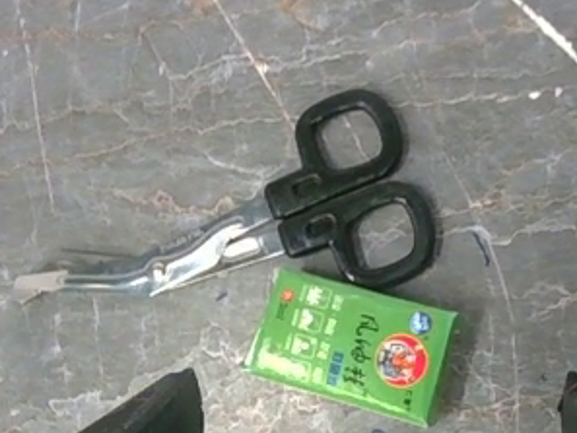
Input: Looking at the small green box, how wide is it in centimetres?
Output: 3.4 cm
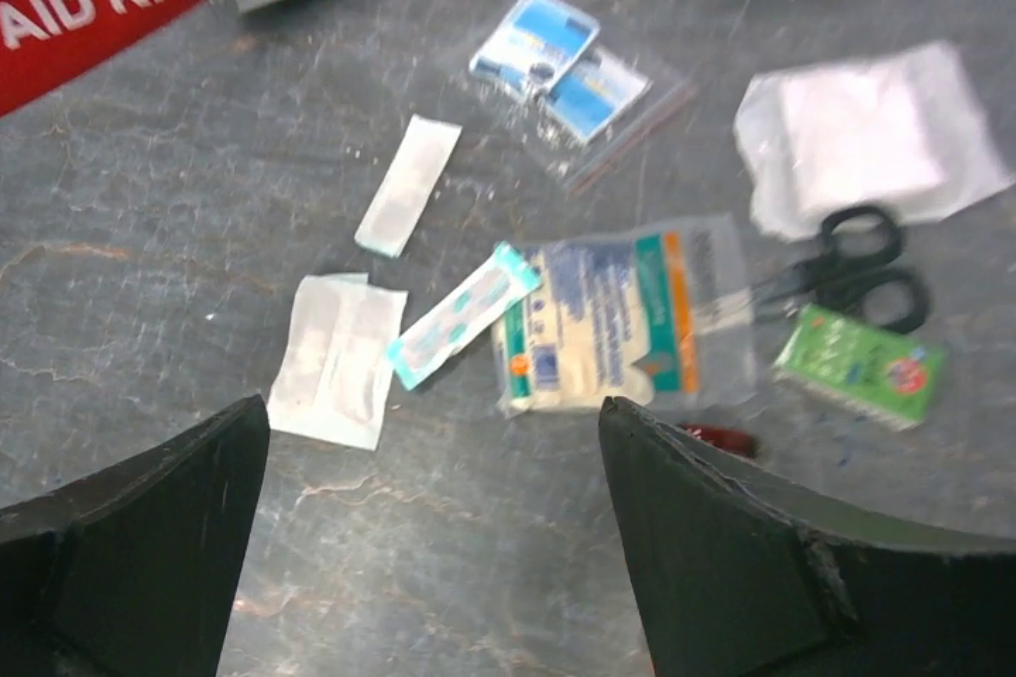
Input: Looking at the little green box, how wide is it in centimetres?
Output: 3.8 cm
